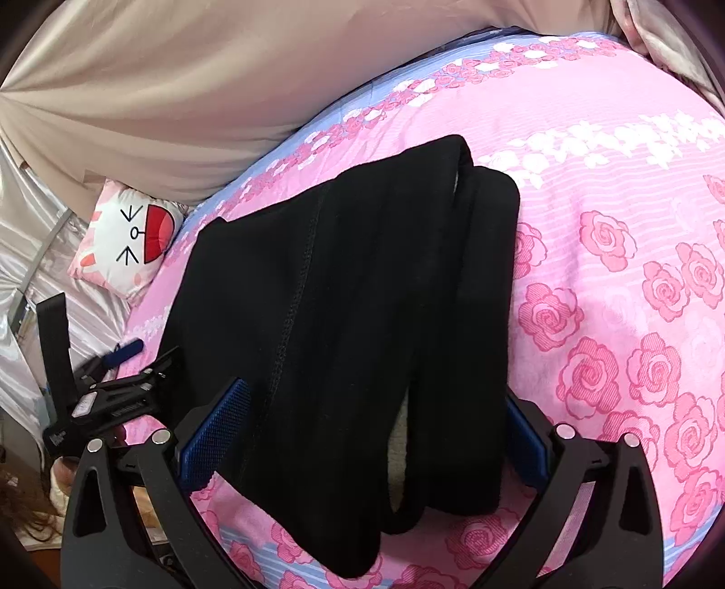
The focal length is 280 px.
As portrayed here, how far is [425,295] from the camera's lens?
0.362ft

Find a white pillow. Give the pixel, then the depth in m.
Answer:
(129, 239), 0.617 m

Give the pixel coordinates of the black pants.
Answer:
(344, 326)

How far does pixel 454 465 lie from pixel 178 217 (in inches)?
37.64

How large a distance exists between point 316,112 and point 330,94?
59mm

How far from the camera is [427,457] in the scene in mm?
85

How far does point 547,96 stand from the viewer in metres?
0.175

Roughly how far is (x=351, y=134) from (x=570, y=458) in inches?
16.19

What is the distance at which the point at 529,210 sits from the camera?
13.8cm

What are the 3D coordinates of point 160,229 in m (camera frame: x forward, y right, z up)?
(0.691, -0.621, 0.204)

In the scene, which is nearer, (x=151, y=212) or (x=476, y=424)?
(x=476, y=424)

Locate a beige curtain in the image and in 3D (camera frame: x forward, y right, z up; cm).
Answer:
[181, 104], at (36.2, -34.7, 37.0)

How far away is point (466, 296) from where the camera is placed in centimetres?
11.3

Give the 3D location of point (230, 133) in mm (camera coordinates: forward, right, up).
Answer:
(483, -278, 349)

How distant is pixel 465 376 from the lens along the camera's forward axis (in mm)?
96

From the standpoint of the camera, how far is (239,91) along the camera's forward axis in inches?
14.42

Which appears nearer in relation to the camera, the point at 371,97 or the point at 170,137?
the point at 371,97

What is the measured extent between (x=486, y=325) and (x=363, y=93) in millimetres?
497

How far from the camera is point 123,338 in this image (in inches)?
26.47

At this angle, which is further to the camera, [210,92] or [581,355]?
[210,92]
